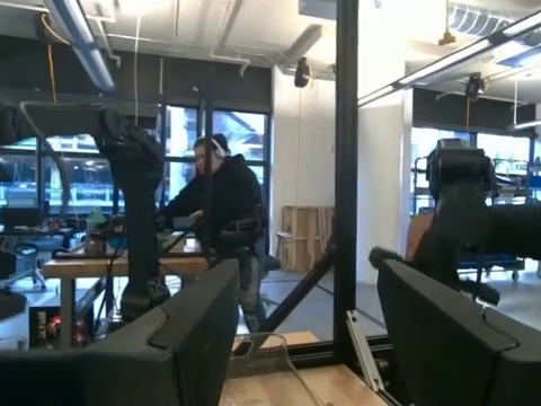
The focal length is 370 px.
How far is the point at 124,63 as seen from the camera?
4290 mm

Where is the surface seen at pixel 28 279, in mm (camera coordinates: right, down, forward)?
(-2358, 744, 3603)

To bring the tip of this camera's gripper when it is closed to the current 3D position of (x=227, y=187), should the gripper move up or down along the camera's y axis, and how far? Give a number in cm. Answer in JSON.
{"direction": "up", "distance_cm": 10.9}

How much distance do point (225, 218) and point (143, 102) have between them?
2808 millimetres

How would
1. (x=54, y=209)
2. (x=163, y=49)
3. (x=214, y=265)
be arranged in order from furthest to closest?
1. (x=163, y=49)
2. (x=54, y=209)
3. (x=214, y=265)

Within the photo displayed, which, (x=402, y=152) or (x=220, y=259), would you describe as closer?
(x=220, y=259)

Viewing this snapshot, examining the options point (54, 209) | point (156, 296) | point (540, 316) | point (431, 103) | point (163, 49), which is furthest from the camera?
point (431, 103)

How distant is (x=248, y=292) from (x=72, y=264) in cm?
94.5

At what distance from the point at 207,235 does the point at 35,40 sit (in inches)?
133.85

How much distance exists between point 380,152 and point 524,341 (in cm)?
464.1

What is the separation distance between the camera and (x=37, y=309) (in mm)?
2244

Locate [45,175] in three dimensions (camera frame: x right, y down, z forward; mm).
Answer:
(-2253, -277, 3712)

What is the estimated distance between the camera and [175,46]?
4260 millimetres

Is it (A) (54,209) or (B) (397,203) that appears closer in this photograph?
(A) (54,209)

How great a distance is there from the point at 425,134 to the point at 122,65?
3.896 meters

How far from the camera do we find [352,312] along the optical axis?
0.703 m

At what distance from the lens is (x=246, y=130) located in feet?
15.387

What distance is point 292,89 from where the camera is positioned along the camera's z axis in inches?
185.01

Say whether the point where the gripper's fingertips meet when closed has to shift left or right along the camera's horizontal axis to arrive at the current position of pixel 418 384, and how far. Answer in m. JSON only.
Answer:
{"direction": "right", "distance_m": 0.020}

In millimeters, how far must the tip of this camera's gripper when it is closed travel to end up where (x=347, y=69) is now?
666

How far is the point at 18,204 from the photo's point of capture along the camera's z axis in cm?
363.4

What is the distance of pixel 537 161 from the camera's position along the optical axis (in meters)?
4.769

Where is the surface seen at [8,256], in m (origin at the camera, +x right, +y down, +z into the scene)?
(-2.530, 0.518, 3.572)

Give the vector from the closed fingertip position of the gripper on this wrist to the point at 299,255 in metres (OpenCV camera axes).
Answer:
(0.357, 0.650, 4.552)

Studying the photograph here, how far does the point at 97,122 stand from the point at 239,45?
4.143 m

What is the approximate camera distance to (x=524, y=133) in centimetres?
491.7

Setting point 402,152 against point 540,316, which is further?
point 402,152
